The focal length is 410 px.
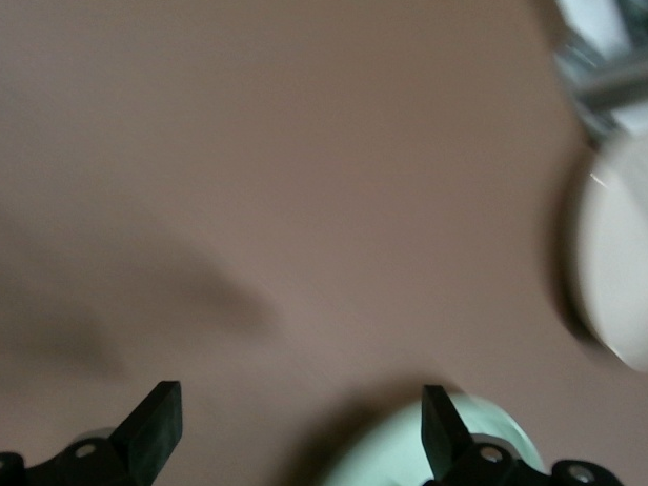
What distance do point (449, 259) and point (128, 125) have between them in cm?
20.8

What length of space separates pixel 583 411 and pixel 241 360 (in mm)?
350

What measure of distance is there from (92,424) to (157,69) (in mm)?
156

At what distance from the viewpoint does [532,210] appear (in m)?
0.321

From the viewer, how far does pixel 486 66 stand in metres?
0.290

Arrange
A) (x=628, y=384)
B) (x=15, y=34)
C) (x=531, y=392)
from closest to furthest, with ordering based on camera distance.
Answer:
(x=15, y=34) → (x=531, y=392) → (x=628, y=384)

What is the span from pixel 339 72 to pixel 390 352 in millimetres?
169

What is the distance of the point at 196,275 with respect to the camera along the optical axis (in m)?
0.193

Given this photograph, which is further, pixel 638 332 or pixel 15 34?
pixel 638 332

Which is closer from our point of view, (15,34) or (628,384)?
(15,34)

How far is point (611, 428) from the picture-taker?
406 millimetres

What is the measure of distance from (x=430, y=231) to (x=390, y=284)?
4.7 cm

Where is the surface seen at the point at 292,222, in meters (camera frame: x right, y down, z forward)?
(-0.016, -0.011, 0.217)

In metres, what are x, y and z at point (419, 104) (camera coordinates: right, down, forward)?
(0.061, -0.088, 0.259)

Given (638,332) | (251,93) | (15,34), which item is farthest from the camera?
(638,332)

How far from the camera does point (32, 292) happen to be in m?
0.161

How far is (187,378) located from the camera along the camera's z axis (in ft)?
0.630

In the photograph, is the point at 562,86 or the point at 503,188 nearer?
the point at 503,188

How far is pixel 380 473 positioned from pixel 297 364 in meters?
0.084

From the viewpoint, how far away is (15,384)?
15.9 centimetres

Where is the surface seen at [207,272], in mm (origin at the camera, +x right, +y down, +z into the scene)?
(-56, 14, 196)

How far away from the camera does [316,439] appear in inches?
8.93

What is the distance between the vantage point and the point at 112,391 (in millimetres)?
176
